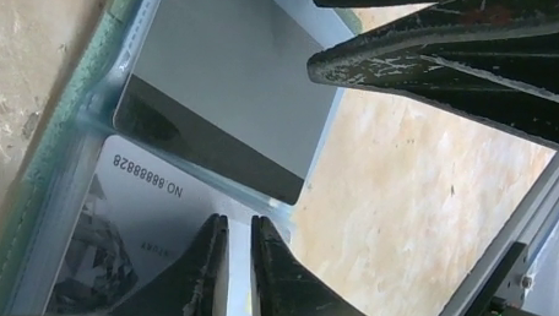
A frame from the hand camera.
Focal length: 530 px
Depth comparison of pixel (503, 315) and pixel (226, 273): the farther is pixel (503, 315).
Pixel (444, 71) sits 0.145 m from the camera.
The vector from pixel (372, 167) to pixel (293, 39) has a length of 0.097 m.
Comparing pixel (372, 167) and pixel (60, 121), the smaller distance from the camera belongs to pixel (60, 121).
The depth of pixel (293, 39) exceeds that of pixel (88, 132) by 0.052 m.
